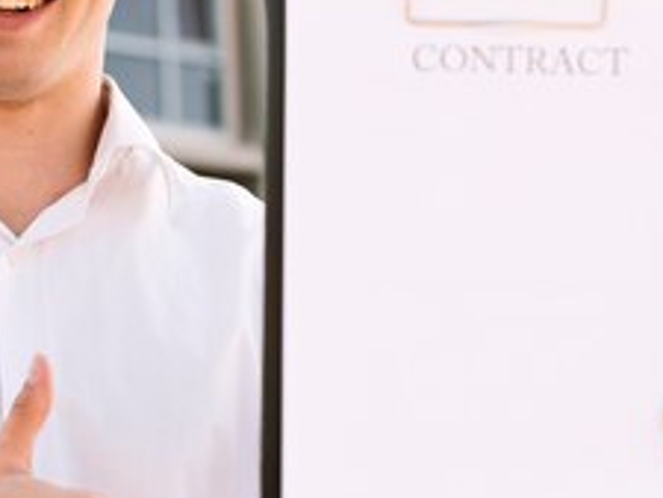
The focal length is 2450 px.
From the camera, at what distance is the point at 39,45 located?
8.73 feet

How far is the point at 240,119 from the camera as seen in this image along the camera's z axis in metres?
23.8

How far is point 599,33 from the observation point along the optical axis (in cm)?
232

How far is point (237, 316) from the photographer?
9.09 ft

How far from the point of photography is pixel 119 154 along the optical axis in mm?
2780

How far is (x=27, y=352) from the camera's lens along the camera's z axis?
2.62m

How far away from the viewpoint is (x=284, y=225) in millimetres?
2273

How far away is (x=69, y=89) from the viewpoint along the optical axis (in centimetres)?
277

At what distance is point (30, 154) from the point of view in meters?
2.76
